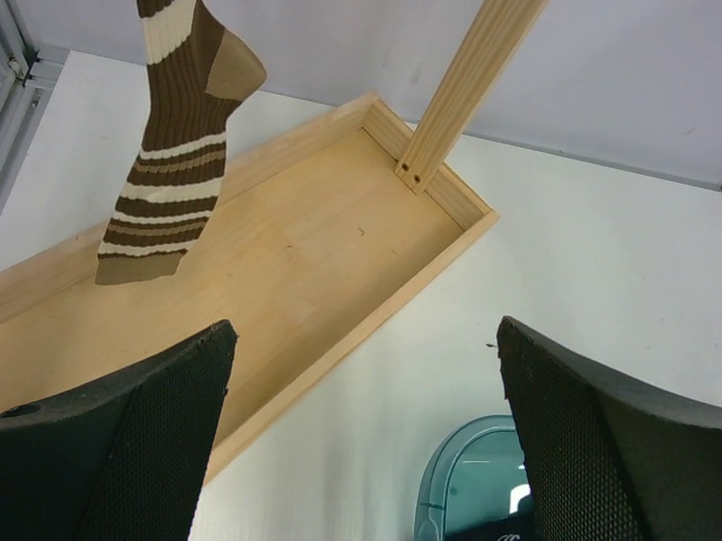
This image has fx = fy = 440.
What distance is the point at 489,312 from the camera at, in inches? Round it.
I'd say 21 in.
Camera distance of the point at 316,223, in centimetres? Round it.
The point at 316,223 sits about 52 cm away.
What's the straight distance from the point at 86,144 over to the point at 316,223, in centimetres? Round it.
About 27 cm.
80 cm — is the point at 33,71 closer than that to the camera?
Yes.
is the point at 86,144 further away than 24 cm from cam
Yes.
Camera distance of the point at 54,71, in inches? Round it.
Roughly 21 in from the viewpoint.
